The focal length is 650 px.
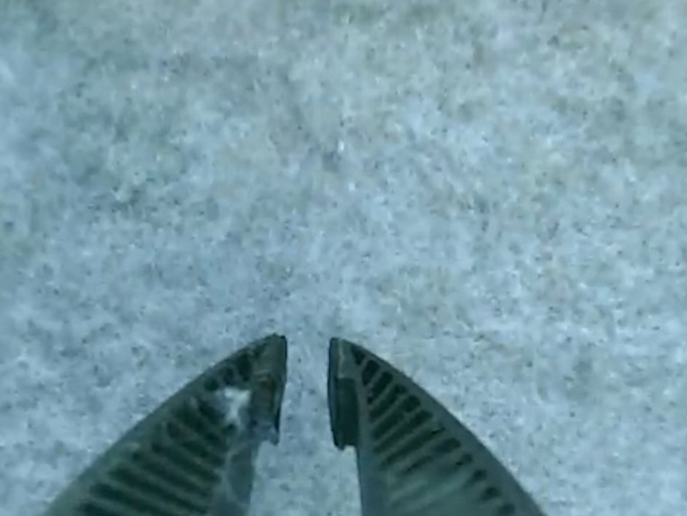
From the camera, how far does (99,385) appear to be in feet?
0.457

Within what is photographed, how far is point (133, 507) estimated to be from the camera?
0.085 meters

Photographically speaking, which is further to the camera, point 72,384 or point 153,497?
point 72,384

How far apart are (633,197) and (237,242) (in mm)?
88

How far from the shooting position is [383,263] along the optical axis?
14.3 cm

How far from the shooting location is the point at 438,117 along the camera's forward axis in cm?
14.7

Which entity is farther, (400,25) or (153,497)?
(400,25)

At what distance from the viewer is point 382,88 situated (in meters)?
0.148

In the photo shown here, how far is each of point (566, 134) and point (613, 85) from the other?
1.6 centimetres

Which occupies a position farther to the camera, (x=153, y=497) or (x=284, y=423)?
(x=284, y=423)

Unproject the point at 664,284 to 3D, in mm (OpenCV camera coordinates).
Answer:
(69, 6, 142)

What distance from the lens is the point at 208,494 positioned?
0.290 ft

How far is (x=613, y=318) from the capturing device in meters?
0.141

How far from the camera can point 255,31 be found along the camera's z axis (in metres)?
0.150

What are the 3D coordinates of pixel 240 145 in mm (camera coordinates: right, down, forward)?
(-23, -25, 146)

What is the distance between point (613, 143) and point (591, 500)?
7.6 centimetres

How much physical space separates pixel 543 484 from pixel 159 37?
0.129 metres

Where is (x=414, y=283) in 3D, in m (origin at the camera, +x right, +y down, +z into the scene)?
(0.015, 0.006, 0.142)

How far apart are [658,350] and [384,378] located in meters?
0.066

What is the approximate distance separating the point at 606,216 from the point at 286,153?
7.2cm

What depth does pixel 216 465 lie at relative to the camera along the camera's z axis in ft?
0.307
